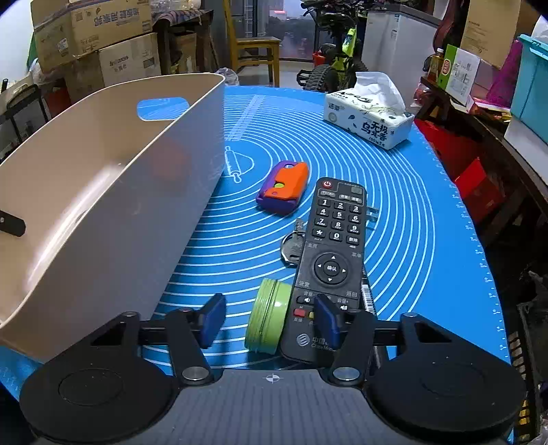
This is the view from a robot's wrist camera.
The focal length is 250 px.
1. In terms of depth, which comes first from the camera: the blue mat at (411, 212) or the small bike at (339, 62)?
blue mat
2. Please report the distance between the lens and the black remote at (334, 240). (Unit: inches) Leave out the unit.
7.7
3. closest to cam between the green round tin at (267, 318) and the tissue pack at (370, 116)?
green round tin
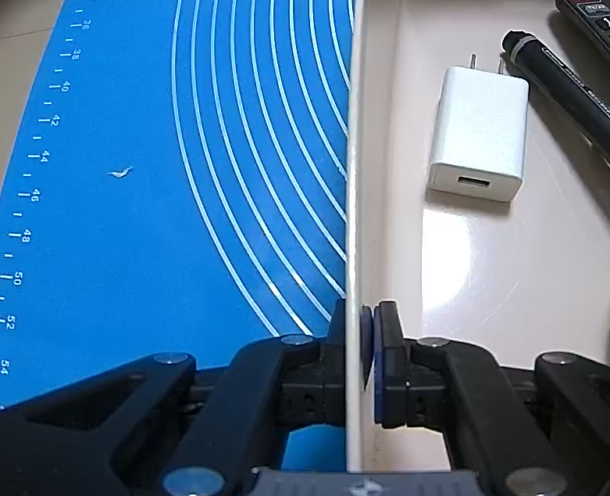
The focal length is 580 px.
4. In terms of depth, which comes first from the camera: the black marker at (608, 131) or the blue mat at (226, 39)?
black marker
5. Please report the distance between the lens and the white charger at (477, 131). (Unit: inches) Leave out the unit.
8.4
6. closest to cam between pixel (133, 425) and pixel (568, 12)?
pixel (133, 425)
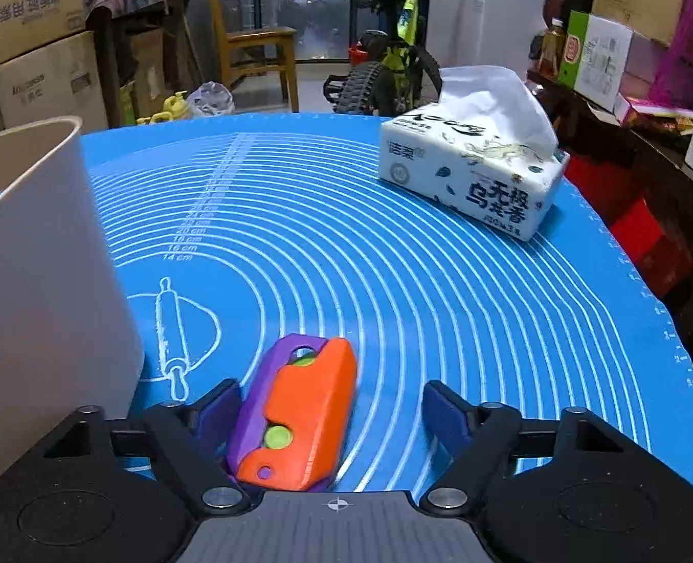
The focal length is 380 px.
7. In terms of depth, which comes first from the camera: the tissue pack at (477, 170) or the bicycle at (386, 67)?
tissue pack
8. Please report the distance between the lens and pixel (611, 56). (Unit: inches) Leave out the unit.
22.7
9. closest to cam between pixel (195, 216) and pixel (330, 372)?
pixel (330, 372)
